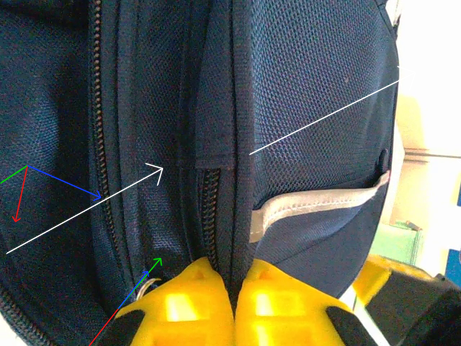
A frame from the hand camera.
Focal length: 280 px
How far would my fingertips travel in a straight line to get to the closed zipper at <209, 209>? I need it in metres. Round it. 0.03
